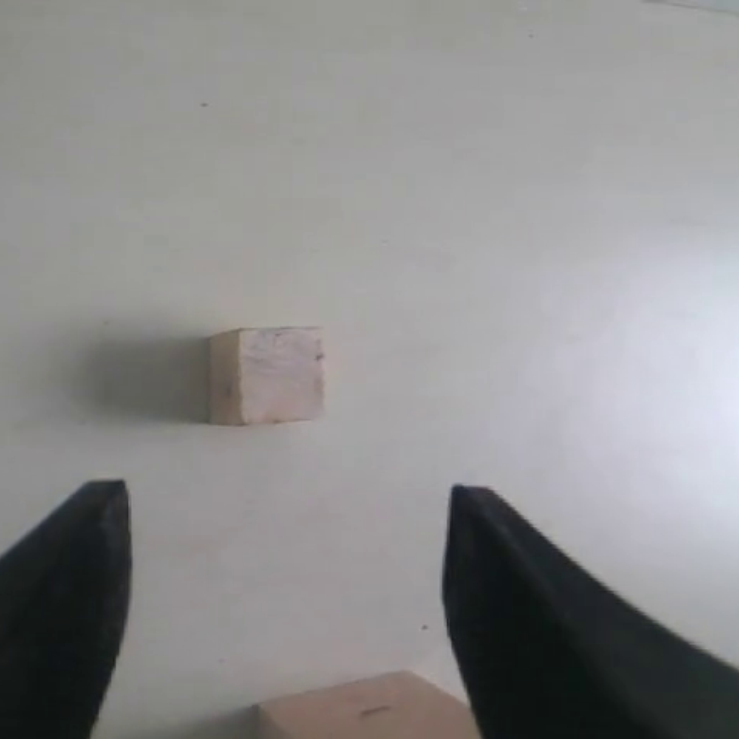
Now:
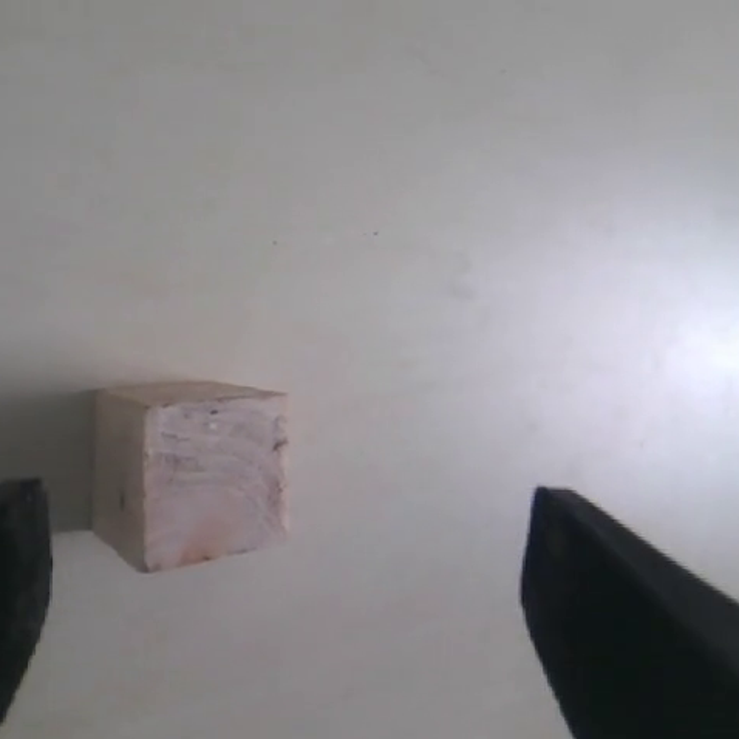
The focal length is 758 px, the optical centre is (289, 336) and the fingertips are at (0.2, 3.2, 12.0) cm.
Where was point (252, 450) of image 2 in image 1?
[303, 359]
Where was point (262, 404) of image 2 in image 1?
[307, 331]
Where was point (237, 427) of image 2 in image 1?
[293, 344]
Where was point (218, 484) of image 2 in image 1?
[283, 377]
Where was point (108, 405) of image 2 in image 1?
[217, 341]
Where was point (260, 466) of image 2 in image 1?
[308, 369]
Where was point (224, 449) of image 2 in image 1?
[286, 357]
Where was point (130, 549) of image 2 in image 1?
[233, 416]
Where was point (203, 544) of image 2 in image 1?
[276, 412]
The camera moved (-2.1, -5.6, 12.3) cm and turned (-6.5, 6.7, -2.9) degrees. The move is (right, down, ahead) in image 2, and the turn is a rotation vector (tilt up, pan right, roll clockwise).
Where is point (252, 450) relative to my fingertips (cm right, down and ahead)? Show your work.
Match in image 1: (303, 359)
Lens distortion: small
With the camera's turn undone = (303, 359) rotated by (6.5, -6.7, 2.9) degrees = (215, 271)
Shift in y = 271 - 450 = -179 px
Pixels from centre = 271 - 336 = -65 px
Depth = (focal length · move down - pixels from centre · move ahead) / shift = (758 · (-5.6) - (-65) · 12.3) / (-179) = (-4244.8 - (-799.5)) / (-179) = -3445.3 / (-179) = 19.2 cm
Right of the camera = (x - centre x) · depth / focal length = (252 - 289) · 19.2 / 758 = -0.9 cm
Down from the camera = (y - centre y) · depth / focal length = (450 - 336) · 19.2 / 758 = 2.9 cm
Offset = (right, down, depth) - fingertips = (-0.9, 2.9, 19.2) - (0.2, 3.2, 12.0) = (-1.1, -0.3, 7.2) cm
Between the fingers? no
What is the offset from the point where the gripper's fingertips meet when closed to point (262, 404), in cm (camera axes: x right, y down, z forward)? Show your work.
Match in image 1: (307, 331)
Lens distortion: small
With the camera's turn undone = (307, 331) rotated by (6.5, -6.7, 2.9) degrees = (220, 243)
Shift in y = 243 - 404 = -161 px
Pixels from centre = 243 - 336 = -93 px
Depth = (focal length · move down - pixels from centre · move ahead) / shift = (758 · (-5.6) - (-93) · 12.3) / (-161) = (-4244.8 - (-1143.9)) / (-161) = -3100.9 / (-161) = 19.3 cm
Right of the camera = (x - centre x) · depth / focal length = (262 - 289) · 19.3 / 758 = -0.7 cm
Down from the camera = (y - centre y) · depth / focal length = (404 - 336) · 19.3 / 758 = 1.7 cm
Offset = (right, down, depth) - fingertips = (-0.7, 1.7, 19.3) - (0.2, 3.2, 12.0) = (-0.9, -1.5, 7.3) cm
Between the fingers? no
